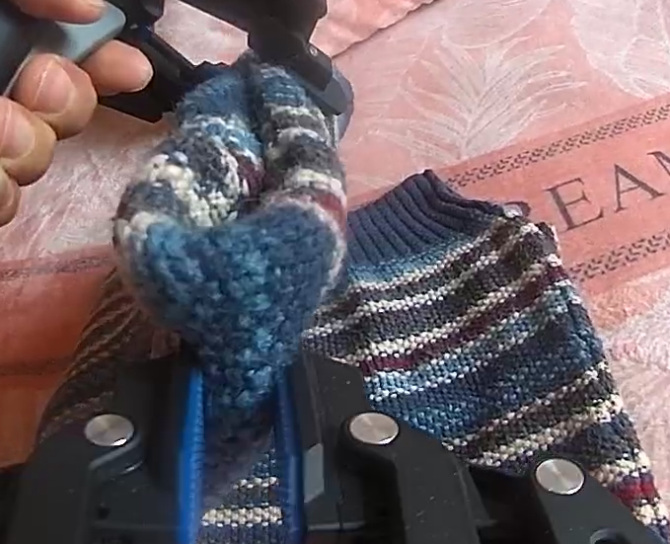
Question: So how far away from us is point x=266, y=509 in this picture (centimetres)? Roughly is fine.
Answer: 27 centimetres

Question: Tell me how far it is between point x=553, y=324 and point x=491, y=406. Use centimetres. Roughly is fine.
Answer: 5 centimetres

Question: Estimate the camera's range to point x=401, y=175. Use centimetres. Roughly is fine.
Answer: 44 centimetres

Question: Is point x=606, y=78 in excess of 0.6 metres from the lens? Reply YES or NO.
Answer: NO

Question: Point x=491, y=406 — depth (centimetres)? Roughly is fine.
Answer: 26 centimetres

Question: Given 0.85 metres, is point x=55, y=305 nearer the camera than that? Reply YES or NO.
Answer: YES

